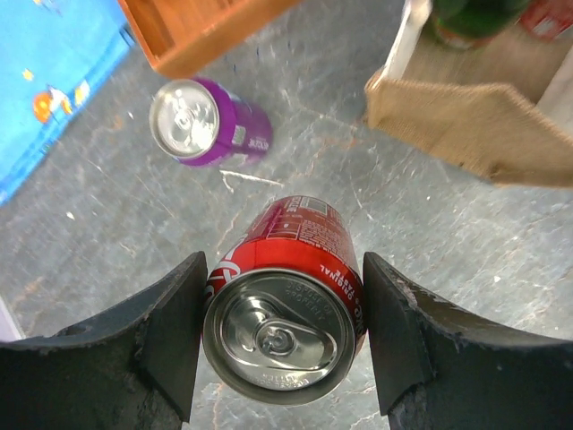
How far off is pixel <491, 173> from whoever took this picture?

Roughly 291mm.

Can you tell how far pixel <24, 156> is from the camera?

Roughly 407mm.

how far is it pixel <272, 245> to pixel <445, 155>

Roughly 237mm.

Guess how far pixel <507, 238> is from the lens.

Roughly 311mm.

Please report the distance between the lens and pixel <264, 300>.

Roughly 118mm.

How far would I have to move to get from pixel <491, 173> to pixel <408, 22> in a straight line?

Roughly 171mm.

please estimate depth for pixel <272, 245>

Roughly 123mm.

